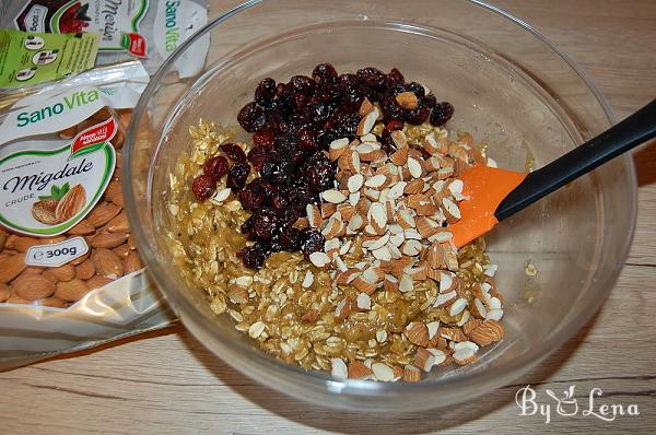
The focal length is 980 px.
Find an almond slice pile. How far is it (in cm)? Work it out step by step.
Location: (403, 244)
Edge pixels: (364, 106), (438, 364)
Apparent size = sqrt((438 - 364)^2 + (364 - 106)^2) = 268 px
Real size ≈ 12.6 cm
Depth = focal length * real size / apparent size = 980 * 12.6 / 268 = 46.1 cm
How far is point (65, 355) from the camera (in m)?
0.46
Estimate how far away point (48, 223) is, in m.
0.47
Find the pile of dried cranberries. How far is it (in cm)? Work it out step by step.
Location: (304, 147)
Edge pixels: (199, 199), (398, 70)
Apparent size = sqrt((398 - 199)^2 + (199 - 70)^2) = 237 px
Real size ≈ 11.8 cm
Depth = focal length * real size / apparent size = 980 * 11.8 / 237 = 48.8 cm
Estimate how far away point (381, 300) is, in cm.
44.6
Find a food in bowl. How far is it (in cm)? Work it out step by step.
Location: (338, 227)
Edge pixels: (200, 122), (482, 345)
Apparent size = sqrt((482 - 200)^2 + (345 - 122)^2) = 360 px
Real size ≈ 17.0 cm
Depth = focal length * real size / apparent size = 980 * 17.0 / 360 = 46.3 cm
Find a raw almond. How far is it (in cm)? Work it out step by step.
Location: (33, 286)
Edge pixels: (11, 284), (55, 289)
Apparent size = sqrt((55 - 11)^2 + (289 - 284)^2) = 44 px
Real size ≈ 2.0 cm
Depth = focal length * real size / apparent size = 980 * 2.0 / 44 = 44.5 cm
